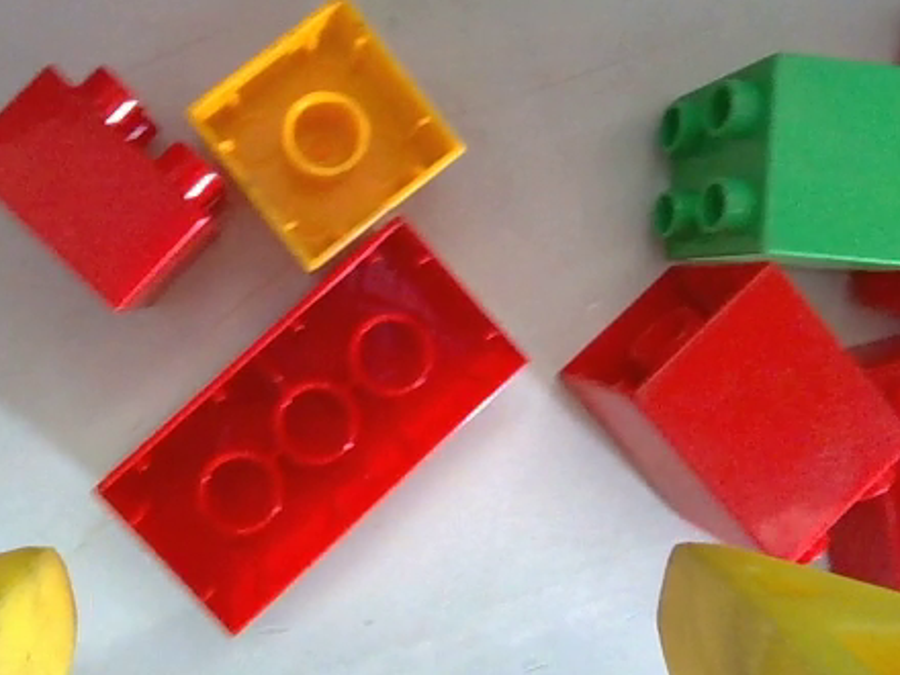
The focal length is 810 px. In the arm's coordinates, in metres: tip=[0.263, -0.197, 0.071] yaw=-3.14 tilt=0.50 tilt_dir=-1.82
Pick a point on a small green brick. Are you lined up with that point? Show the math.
Small green brick: at (823, 162)
Going straight down, the gripper lands at: (337, 520)
Error right in the image ≈ 0.076 m
Error up in the image ≈ 0.055 m
Image right, in the arm's axes = (cos(yaw), sin(yaw)) = (cos(-3.14), sin(-3.14)) = (-1.000, -0.002)
Image up, in the arm's axes = (-sin(yaw), cos(yaw)) = (0.002, -1.000)
Move = error right · image right + error up · image up = 0.076 · (-1.000, -0.002) + 0.055 · (0.002, -1.000) = (-0.076, -0.055) m
Target = tip + move = (0.263, -0.197) + (-0.076, -0.055) = (0.187, -0.252) m
Length of the move = √((-0.076)² + (-0.055)²) = 0.094 m
Lined up (within 0.02 m)? 0.094 ≥ 0.02, so no
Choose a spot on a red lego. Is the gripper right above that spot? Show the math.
Red lego: at (385, 361)
Going straight down, the gripper lands at: (337, 520)
Error right in the image ≈ 0.008 m
Error up in the image ≈ 0.024 m
Image right, in the arm's axes = (cos(yaw), sin(yaw)) = (cos(-3.14), sin(-3.14)) = (-1.000, -0.002)
Image up, in the arm's axes = (-sin(yaw), cos(yaw)) = (0.002, -1.000)
Move = error right · image right + error up · image up = 0.008 · (-1.000, -0.002) + 0.024 · (0.002, -1.000) = (-0.008, -0.024) m
Target = tip + move = (0.263, -0.197) + (-0.008, -0.024) = (0.255, -0.221) m
Length of the move = √((-0.008)² + (-0.024)²) = 0.025 m
Lined up (within 0.02 m)? 0.025 ≥ 0.02, so no
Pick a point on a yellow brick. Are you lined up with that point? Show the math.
Yellow brick: at (322, 127)
Going straight down, the gripper lands at: (337, 520)
Error right in the image ≈ -0.002 m
Error up in the image ≈ 0.061 m
Image right, in the arm's axes = (cos(yaw), sin(yaw)) = (cos(-3.14), sin(-3.14)) = (-1.000, -0.002)
Image up, in the arm's axes = (-sin(yaw), cos(yaw)) = (0.002, -1.000)
Move = error right · image right + error up · image up = -0.002 · (-1.000, -0.002) + 0.061 · (0.002, -1.000) = (0.002, -0.061) m
Target = tip + move = (0.263, -0.197) + (0.002, -0.061) = (0.265, -0.258) m
Length of the move = √(0.002² + (-0.061)²) = 0.061 m
Lined up (within 0.02 m)? 0.061 ≥ 0.02, so no
